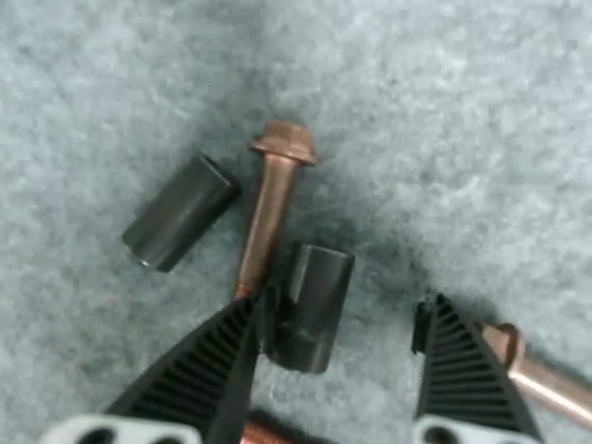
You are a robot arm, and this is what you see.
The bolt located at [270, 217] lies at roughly 12 centimetres from the camera.
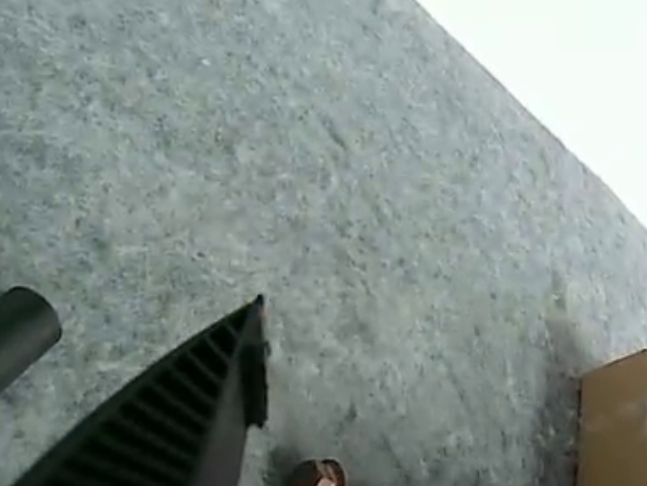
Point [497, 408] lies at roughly 33 centimetres from the camera.
